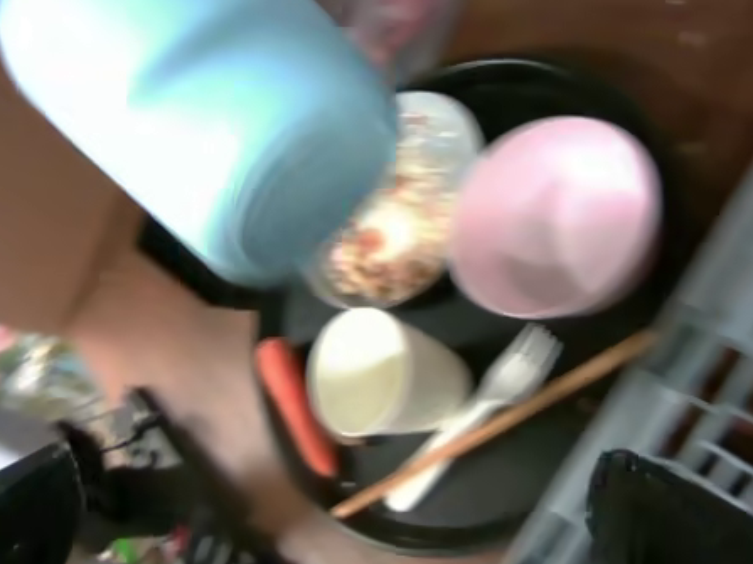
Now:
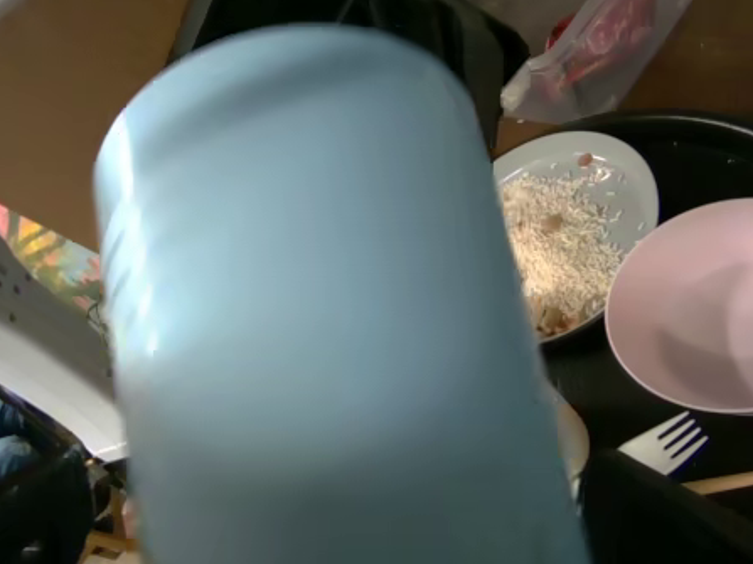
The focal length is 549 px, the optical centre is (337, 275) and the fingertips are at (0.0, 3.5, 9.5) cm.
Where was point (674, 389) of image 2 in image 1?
[523, 305]
